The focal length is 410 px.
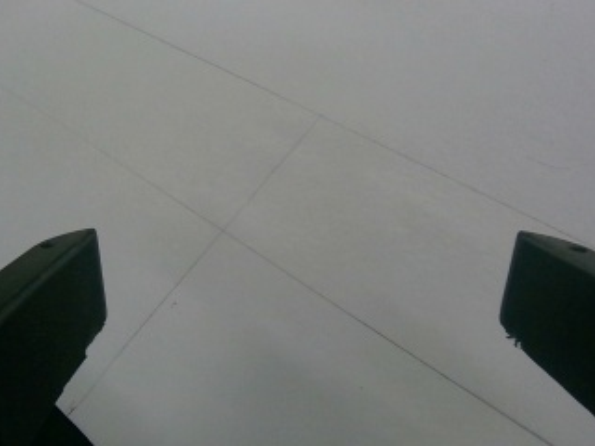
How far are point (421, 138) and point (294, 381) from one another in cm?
14.9

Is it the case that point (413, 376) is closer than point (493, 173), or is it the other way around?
point (413, 376)

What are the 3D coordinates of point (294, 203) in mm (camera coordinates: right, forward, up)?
(-2, 216, 10)

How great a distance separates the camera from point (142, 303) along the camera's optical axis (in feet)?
0.628

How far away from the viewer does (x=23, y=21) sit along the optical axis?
0.291 m

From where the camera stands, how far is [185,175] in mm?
226

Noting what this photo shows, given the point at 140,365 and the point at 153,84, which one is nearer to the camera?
the point at 140,365

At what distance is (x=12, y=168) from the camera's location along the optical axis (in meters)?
0.229

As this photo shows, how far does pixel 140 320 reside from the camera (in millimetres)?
188

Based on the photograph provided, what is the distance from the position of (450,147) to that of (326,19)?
13.1 centimetres

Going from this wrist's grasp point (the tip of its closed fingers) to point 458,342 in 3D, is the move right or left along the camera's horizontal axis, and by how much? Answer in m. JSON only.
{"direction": "right", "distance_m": 0.071}

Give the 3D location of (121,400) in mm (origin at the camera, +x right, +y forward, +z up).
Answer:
(-77, 171, -78)

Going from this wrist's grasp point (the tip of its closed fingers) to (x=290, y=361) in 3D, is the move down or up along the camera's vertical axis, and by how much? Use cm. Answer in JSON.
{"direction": "down", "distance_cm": 5.5}

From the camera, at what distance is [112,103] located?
252 mm

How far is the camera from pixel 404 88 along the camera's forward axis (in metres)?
0.253

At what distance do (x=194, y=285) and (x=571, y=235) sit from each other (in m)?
0.185

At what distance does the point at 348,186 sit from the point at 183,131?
105 millimetres

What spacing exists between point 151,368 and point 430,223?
151 millimetres

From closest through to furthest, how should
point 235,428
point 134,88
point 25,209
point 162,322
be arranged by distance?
1. point 235,428
2. point 162,322
3. point 25,209
4. point 134,88

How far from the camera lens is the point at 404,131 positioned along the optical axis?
0.238 m

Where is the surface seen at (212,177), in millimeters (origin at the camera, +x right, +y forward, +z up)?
(-48, 224, 26)

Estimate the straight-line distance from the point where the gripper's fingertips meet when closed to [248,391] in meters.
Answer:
0.093

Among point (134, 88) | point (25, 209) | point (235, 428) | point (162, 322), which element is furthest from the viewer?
point (134, 88)

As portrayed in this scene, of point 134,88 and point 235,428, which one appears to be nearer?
point 235,428

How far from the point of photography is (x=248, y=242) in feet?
0.676

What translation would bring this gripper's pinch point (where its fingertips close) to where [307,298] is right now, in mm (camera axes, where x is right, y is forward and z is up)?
(5, 80, -29)

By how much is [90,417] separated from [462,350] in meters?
0.164
